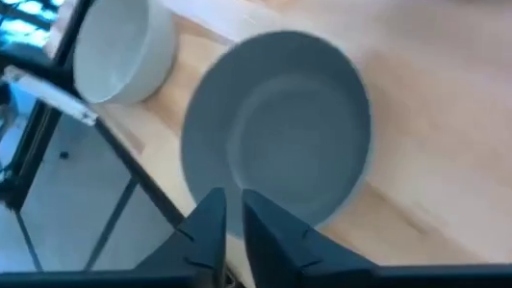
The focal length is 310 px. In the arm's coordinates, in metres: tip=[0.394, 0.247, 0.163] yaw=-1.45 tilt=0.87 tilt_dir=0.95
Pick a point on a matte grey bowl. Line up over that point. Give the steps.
Matte grey bowl: at (276, 134)
Going straight down, the gripper lands at: (346, 204)
Offset right in the image ≈ -0.074 m
Offset up in the image ≈ 0.064 m
Image right, in the arm's axes = (cos(yaw), sin(yaw)) = (cos(-1.45), sin(-1.45)) = (0.121, -0.993)
Image up, in the arm's axes = (-sin(yaw), cos(yaw)) = (0.993, 0.121)
Move = offset right × image right + offset up × image up = -0.074 × (0.121, -0.993) + 0.064 × (0.993, 0.121) = (0.055, 0.081) m
New position = tip + move = (0.394, 0.247) + (0.055, 0.081) = (0.449, 0.328) m
Length of the move = √(0.055² + 0.081²) = 0.098 m
Lined up to begin with (within 0.02 m)? 0.098 ≥ 0.02, so no
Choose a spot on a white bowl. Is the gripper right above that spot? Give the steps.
White bowl: at (125, 48)
Going straight down, the gripper lands at: (346, 204)
Offset right in the image ≈ -0.302 m
Offset up in the image ≈ 0.222 m
Image right, in the arm's axes = (cos(yaw), sin(yaw)) = (cos(-1.45), sin(-1.45)) = (0.121, -0.993)
Image up, in the arm's axes = (-sin(yaw), cos(yaw)) = (0.993, 0.121)
Move = offset right × image right + offset up × image up = -0.302 × (0.121, -0.993) + 0.222 × (0.993, 0.121) = (0.184, 0.327) m
New position = tip + move = (0.394, 0.247) + (0.184, 0.327) = (0.578, 0.574) m
Length of the move = √(0.184² + 0.327²) = 0.375 m
Lined up (within 0.02 m)? 0.375 ≥ 0.02, so no
